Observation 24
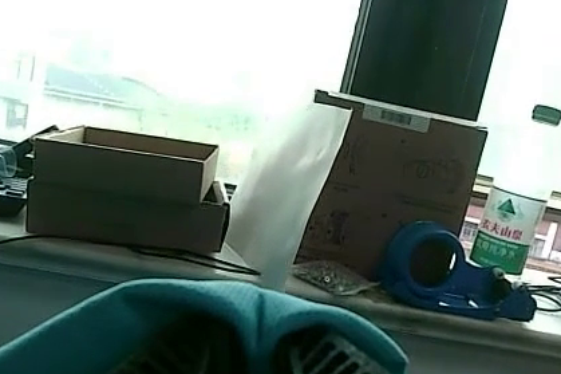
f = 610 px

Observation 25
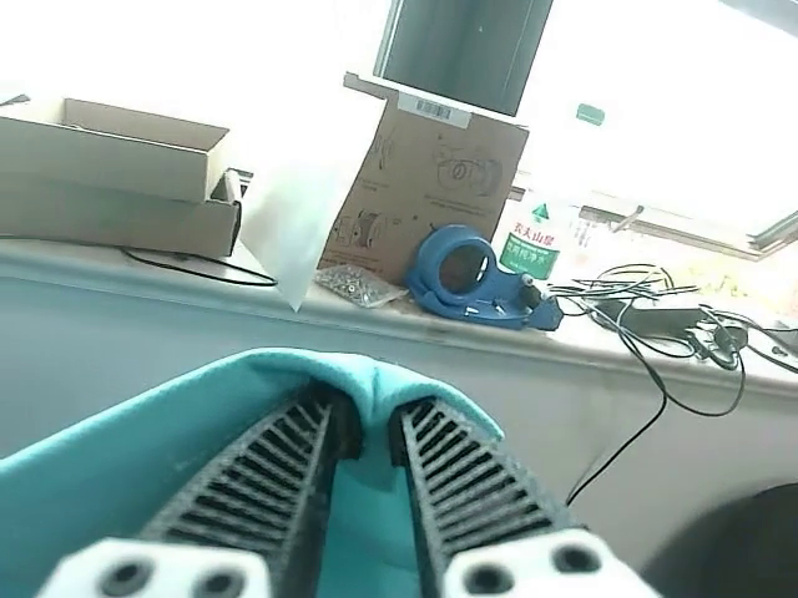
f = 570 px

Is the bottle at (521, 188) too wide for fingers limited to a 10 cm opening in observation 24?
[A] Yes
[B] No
B
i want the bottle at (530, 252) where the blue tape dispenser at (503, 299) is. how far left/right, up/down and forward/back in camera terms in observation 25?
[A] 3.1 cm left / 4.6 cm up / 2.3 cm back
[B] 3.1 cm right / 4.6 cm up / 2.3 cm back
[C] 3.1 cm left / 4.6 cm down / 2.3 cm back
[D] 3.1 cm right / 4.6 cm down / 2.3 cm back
C
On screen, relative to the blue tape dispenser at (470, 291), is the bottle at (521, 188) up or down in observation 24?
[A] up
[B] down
A
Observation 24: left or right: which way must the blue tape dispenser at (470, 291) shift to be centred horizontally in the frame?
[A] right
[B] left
B
